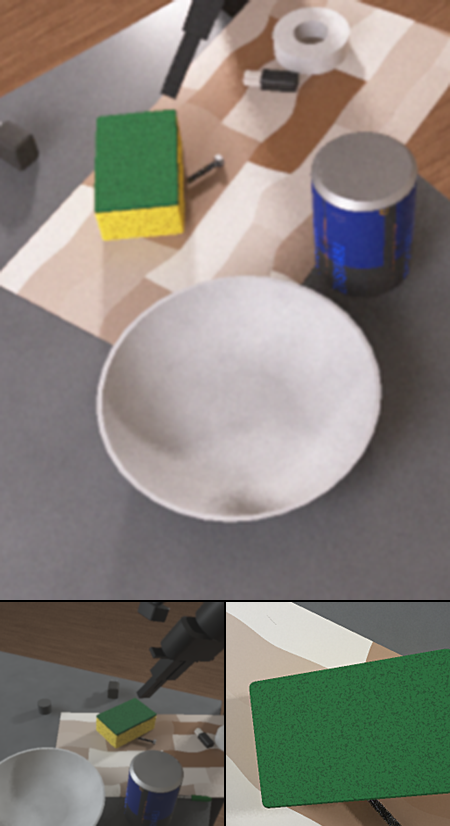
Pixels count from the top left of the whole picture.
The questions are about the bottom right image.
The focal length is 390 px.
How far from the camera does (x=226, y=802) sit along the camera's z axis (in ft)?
0.806

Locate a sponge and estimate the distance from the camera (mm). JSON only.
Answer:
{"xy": [362, 732], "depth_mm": 193}

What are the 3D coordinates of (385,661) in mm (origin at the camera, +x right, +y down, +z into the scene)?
(23, -25, 193)

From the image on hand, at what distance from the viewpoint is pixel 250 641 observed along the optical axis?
249 mm

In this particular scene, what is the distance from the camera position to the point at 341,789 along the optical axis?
0.193 m

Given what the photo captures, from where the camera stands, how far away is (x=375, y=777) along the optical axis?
190mm

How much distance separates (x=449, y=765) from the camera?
7.27 inches

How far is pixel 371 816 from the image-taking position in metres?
0.229

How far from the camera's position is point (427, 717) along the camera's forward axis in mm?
188

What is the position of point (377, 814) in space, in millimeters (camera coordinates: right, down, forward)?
(23, 59, 229)

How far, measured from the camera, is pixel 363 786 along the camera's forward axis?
0.627 ft
